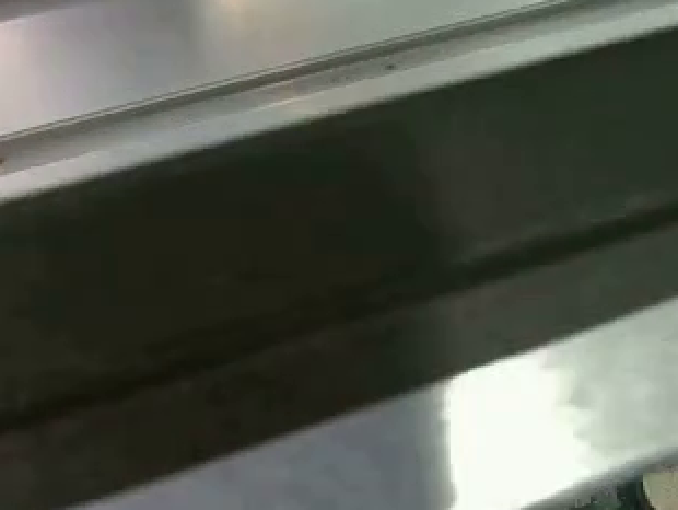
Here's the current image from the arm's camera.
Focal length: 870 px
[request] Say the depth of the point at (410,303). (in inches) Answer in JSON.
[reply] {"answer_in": 1.5}
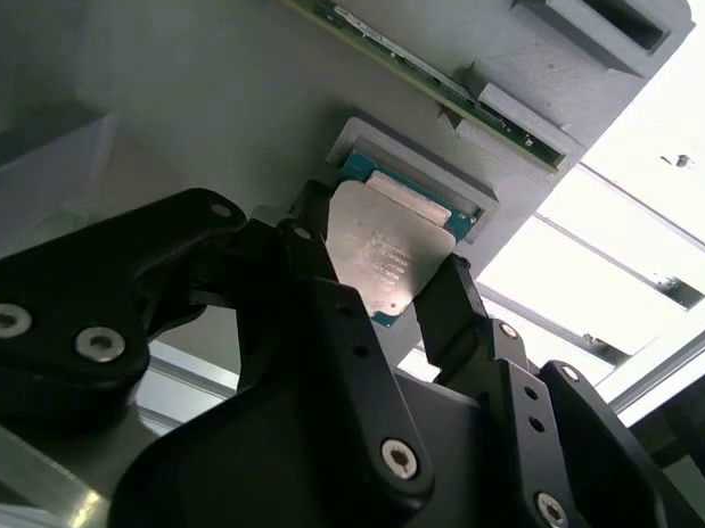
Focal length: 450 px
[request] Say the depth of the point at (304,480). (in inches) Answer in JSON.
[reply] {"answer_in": 2.4}
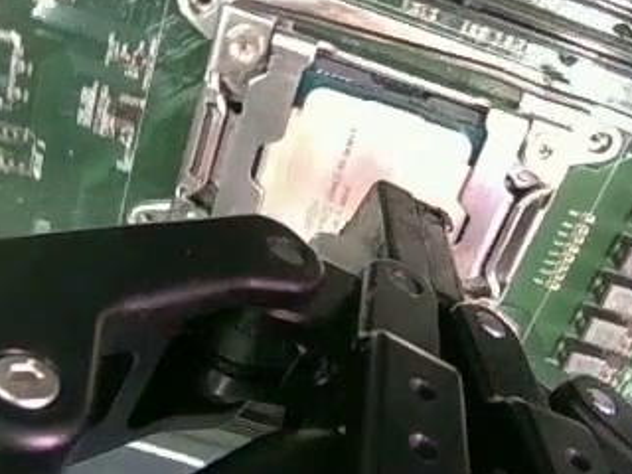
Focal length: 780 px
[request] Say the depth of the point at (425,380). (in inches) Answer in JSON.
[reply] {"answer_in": 3.6}
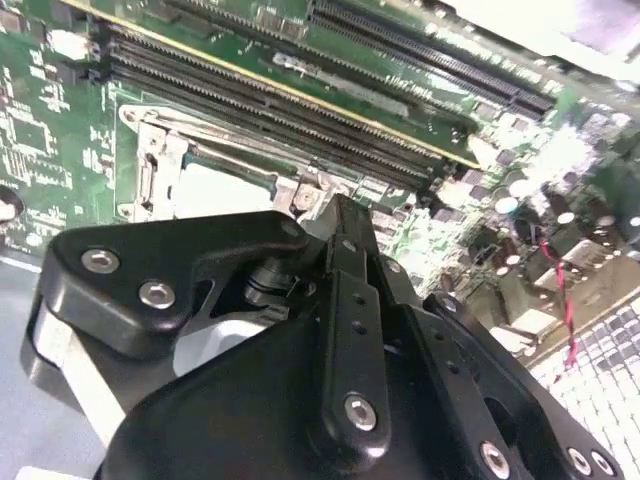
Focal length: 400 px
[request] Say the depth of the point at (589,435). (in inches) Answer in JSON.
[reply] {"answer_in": 3.4}
